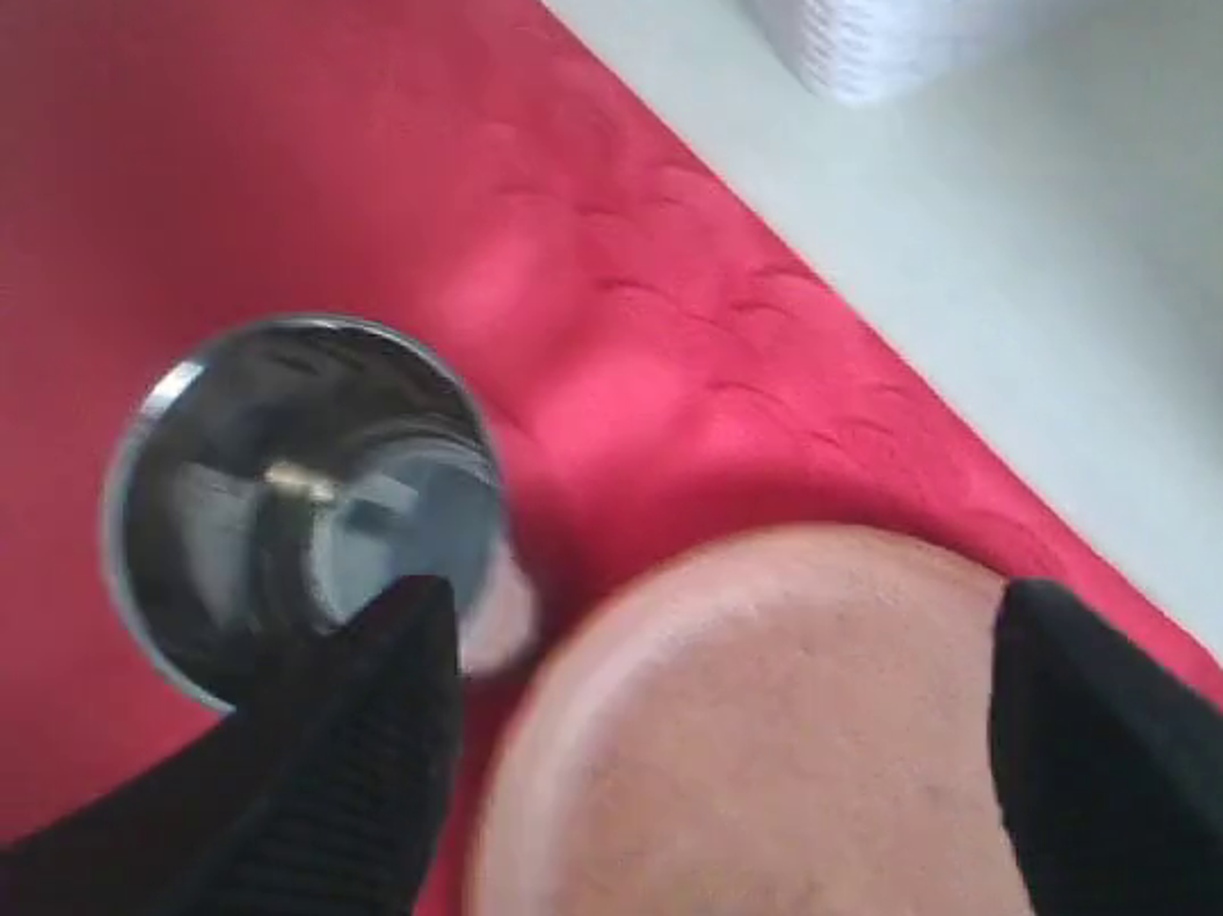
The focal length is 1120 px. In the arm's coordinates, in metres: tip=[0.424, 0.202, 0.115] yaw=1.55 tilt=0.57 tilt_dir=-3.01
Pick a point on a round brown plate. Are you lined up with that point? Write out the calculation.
Round brown plate: at (751, 758)
Spot straight below the gripper: (770, 624)
Offset right in the image ~ -0.003 m
Offset up in the image ~ -0.028 m
Image right, in the arm's axes = (cos(yaw), sin(yaw)) = (cos(1.55), sin(1.55)) = (0.021, 1.000)
Image up, in the arm's axes = (-sin(yaw), cos(yaw)) = (-1.000, 0.021)
Move = offset right * image right + offset up * image up = -0.003 * (0.021, 1.000) + (-0.028) * (-1.000, 0.021) = (0.028, -0.004) m
New position = tip + move = (0.424, 0.202) + (0.028, -0.004) = (0.452, 0.198) m
Distance to move = sqrt(0.028**2 + (-0.004)**2) = 0.028 m
Lined up (within 0.02 m)? 0.028 >= 0.02, so no
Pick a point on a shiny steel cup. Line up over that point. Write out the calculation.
Shiny steel cup: at (305, 467)
Spot straight below the gripper: (770, 624)
Offset right in the image ~ -0.095 m
Offset up in the image ~ 0.031 m
Image right, in the arm's axes = (cos(yaw), sin(yaw)) = (cos(1.55), sin(1.55)) = (0.021, 1.000)
Image up, in the arm's axes = (-sin(yaw), cos(yaw)) = (-1.000, 0.021)
Move = offset right * image right + offset up * image up = -0.095 * (0.021, 1.000) + 0.031 * (-1.000, 0.021) = (-0.033, -0.094) m
New position = tip + move = (0.424, 0.202) + (-0.033, -0.094) = (0.391, 0.108) m
Distance to move = sqrt((-0.033)**2 + (-0.094)**2) = 0.100 m
Lined up already (within 0.02 m)? 0.100 >= 0.02, so no
